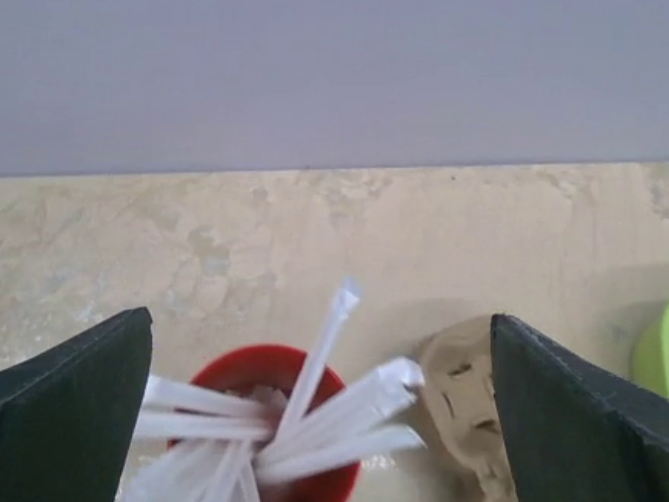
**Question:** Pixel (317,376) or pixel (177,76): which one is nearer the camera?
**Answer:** Pixel (317,376).

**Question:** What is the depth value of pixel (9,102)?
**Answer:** 42.4 cm.

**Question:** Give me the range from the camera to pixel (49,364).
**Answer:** 10.7 cm.

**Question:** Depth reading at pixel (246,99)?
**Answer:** 45.3 cm.

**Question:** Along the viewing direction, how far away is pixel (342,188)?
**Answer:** 55.6 cm.

